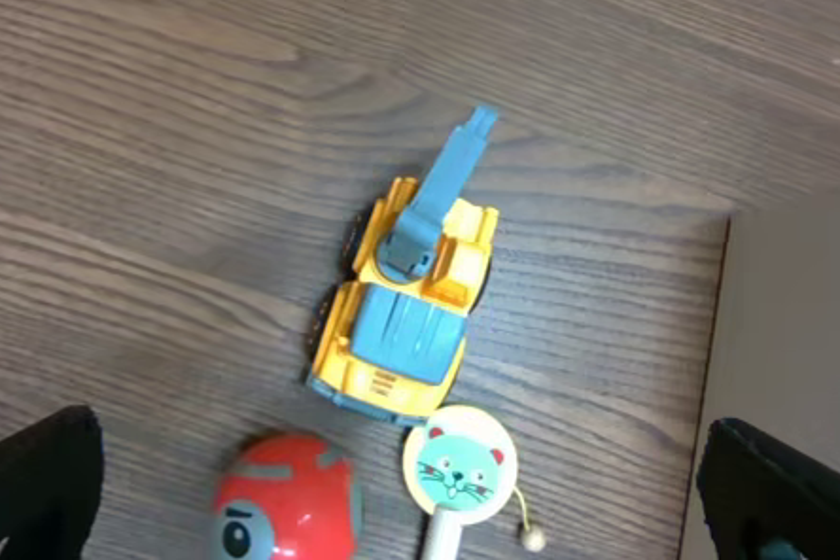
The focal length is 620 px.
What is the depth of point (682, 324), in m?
0.32
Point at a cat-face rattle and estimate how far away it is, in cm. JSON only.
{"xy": [458, 466], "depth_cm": 26.9}
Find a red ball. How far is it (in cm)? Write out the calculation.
Pixel: (288, 500)
Edge pixels: (216, 496), (358, 496)
Apparent size = 358 - 216 = 142 px
Real size ~ 5.3 cm
Distance = focal length * real size / apparent size = 620 * 5.3 / 142 = 23.1 cm
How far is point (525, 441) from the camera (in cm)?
29.3
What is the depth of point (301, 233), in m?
0.30
